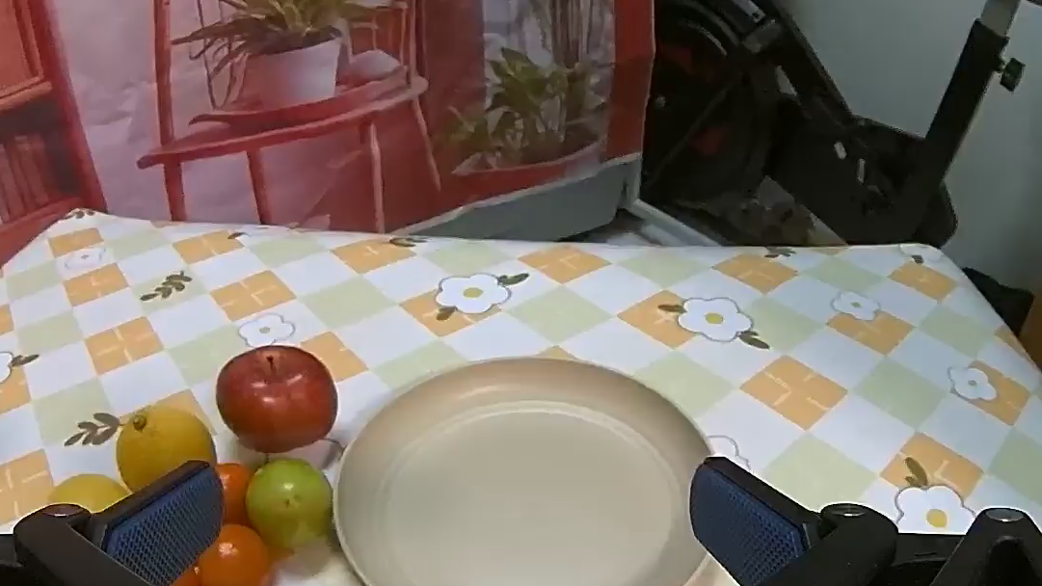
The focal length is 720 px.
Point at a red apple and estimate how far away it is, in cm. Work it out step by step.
Position in the image: (278, 398)
Endpoints: (222, 418), (333, 377)
Span in pixels = sqrt((333 - 222)**2 + (418 - 377)**2) = 118 px
True span ~ 6.6 cm
Depth = focal length * true span / span in pixels = 720 * 6.6 / 118 = 40.3 cm
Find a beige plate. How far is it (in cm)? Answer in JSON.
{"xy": [514, 503], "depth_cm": 36.6}
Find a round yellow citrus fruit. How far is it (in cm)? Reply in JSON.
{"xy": [160, 438], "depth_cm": 34.1}
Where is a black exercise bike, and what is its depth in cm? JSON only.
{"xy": [743, 102], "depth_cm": 128.6}
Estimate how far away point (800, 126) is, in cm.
121.8
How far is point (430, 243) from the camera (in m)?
0.612
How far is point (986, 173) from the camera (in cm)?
112.3
